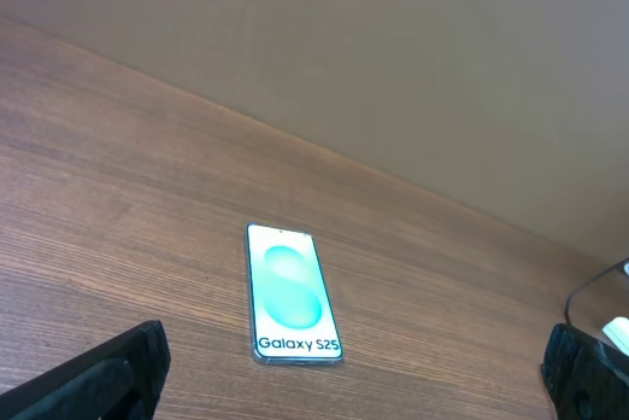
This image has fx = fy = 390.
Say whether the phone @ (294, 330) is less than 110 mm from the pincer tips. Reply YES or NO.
NO.
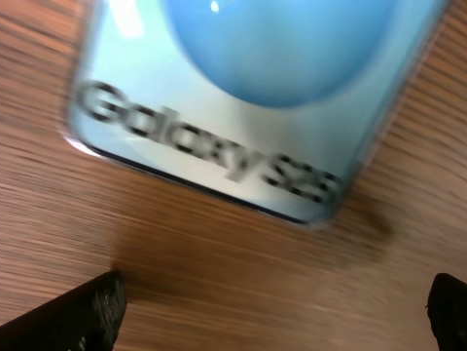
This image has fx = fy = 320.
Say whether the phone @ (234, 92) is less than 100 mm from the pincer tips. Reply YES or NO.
YES.
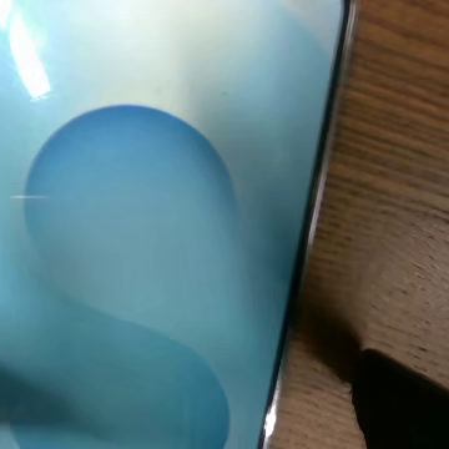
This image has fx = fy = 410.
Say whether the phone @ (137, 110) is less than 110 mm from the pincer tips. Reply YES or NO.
YES.
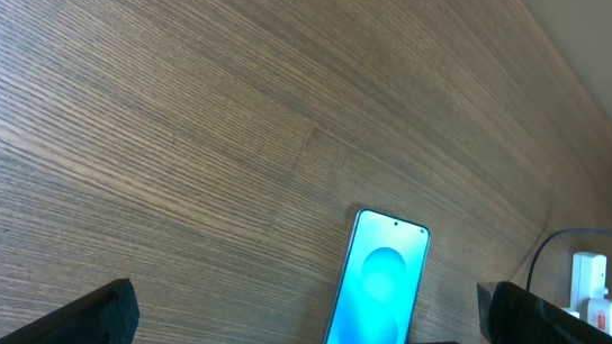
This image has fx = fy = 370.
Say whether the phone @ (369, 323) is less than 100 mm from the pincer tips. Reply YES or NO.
NO.
